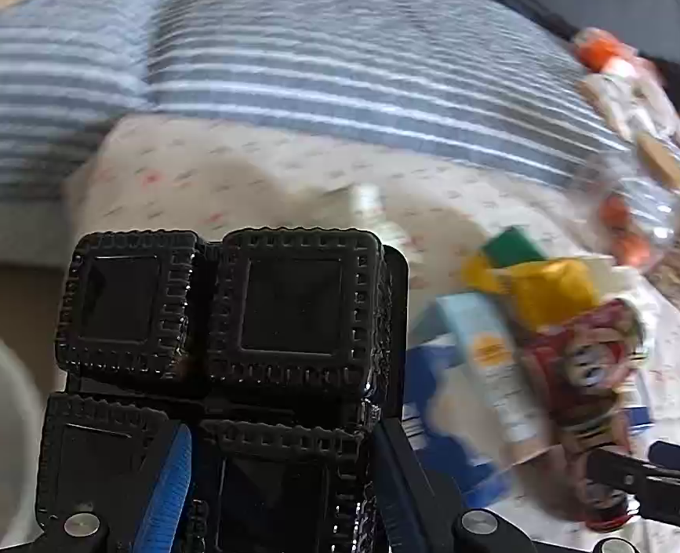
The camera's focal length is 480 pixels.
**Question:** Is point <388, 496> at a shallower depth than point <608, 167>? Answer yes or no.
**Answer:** Yes

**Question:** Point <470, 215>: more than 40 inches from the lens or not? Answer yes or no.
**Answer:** No

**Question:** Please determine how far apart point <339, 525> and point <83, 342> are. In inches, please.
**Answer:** It comes to 3.3 inches.

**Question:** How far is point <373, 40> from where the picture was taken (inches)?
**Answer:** Close to 19.7 inches.

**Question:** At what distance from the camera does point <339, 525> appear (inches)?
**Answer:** I'd say 4.0 inches.

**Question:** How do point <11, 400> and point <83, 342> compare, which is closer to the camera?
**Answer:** Closer: point <83, 342>

